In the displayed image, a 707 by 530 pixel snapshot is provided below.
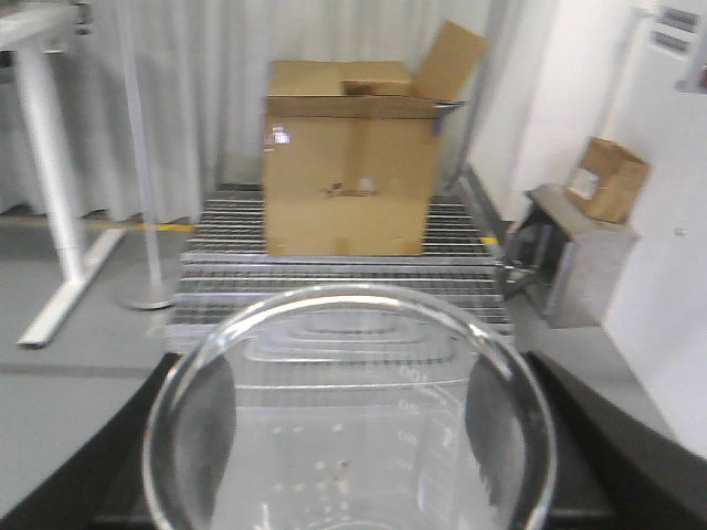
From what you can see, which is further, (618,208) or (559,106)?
(559,106)

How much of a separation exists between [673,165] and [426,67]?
0.793m

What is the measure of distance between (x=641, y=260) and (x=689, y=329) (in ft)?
0.955

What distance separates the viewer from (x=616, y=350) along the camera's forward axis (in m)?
1.750

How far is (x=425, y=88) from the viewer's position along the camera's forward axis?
5.709 feet

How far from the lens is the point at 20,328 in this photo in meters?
1.669

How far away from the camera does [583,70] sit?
1.926 meters

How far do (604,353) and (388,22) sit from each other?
1.350m

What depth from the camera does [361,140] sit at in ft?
4.980

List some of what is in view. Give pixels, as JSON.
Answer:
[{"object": "glass beaker", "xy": [348, 387]}]

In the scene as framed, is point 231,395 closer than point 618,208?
Yes

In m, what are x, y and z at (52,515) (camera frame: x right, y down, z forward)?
(-0.041, 0.036, 0.074)

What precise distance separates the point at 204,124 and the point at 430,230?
949 mm

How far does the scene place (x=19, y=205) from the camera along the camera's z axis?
223.4 cm

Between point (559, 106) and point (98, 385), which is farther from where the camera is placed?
point (559, 106)

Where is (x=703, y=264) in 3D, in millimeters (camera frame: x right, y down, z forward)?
(888, 44, 1396)

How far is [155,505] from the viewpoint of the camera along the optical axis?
0.082 meters

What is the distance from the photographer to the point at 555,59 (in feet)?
6.290
